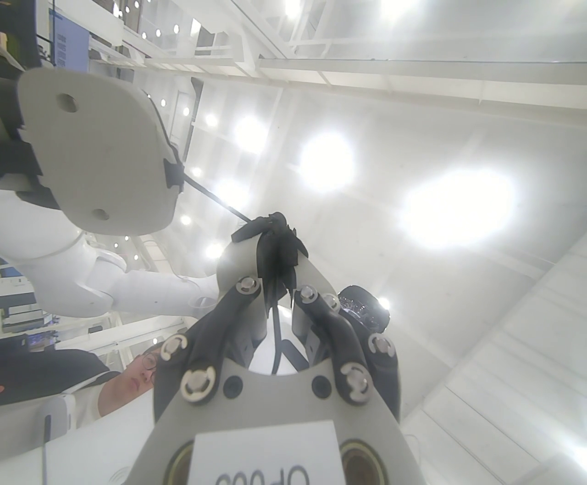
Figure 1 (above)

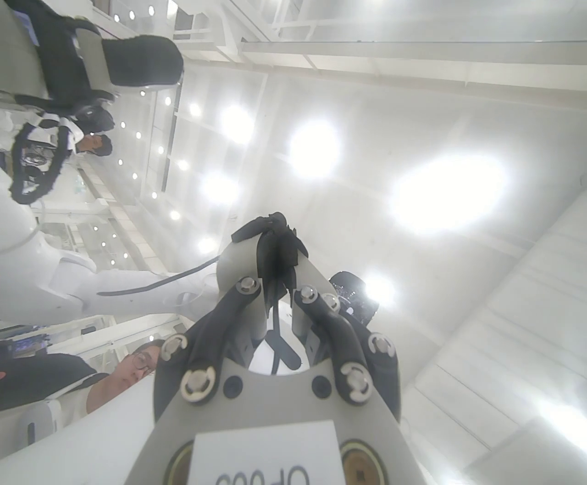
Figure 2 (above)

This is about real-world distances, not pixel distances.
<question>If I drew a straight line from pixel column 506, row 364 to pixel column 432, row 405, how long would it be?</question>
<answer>1.62 metres.</answer>
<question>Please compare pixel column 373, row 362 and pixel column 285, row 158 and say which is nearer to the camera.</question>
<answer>Pixel column 373, row 362.</answer>
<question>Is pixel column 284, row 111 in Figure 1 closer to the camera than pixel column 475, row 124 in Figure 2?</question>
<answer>No.</answer>
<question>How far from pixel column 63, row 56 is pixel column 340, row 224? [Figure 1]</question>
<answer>6.03 metres.</answer>
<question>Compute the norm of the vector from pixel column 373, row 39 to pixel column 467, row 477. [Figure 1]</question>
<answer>7.92 metres.</answer>
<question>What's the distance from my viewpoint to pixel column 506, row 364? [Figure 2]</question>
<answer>3.37 metres.</answer>
